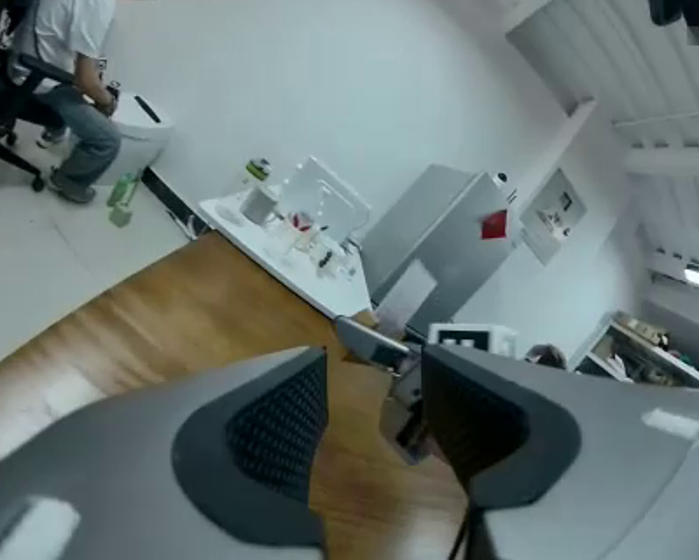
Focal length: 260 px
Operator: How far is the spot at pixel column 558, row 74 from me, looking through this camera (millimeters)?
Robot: 1400
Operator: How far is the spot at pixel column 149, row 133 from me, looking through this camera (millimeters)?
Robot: 1244
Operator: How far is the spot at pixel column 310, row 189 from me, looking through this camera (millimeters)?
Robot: 915
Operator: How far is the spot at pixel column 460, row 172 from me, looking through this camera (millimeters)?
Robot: 1275
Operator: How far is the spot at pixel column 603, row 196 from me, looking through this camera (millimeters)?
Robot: 1635
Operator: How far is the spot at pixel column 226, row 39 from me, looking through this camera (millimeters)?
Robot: 1269
